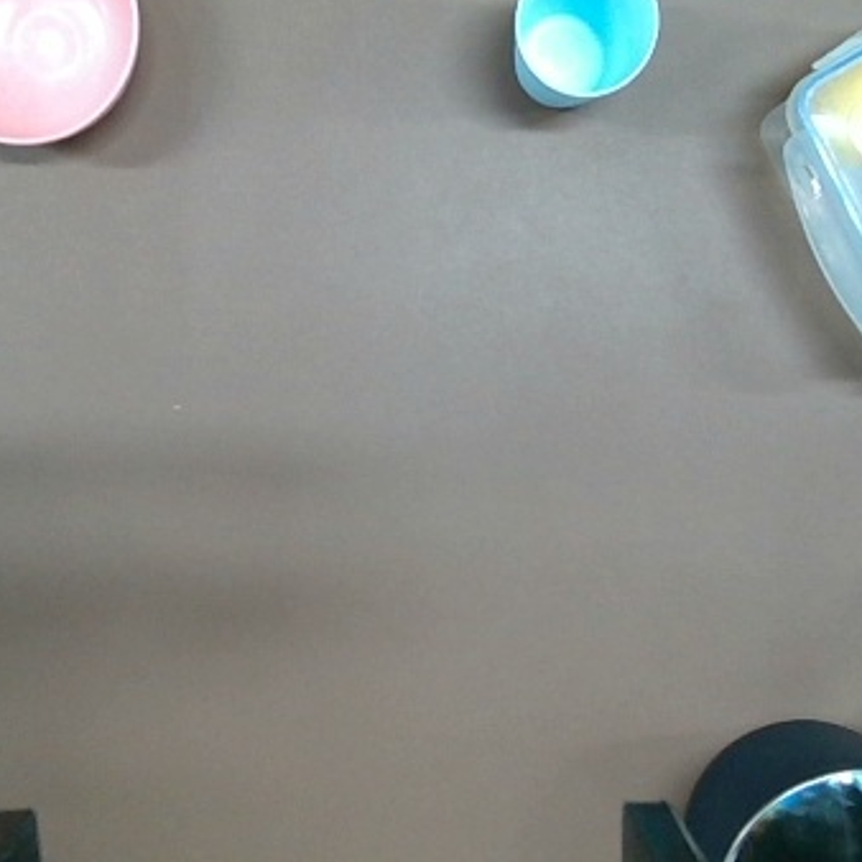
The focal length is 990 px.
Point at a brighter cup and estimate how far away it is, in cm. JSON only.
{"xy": [585, 14], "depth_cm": 58.3}
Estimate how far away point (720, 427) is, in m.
0.632
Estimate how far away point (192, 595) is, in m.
0.647
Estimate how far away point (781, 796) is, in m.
0.595
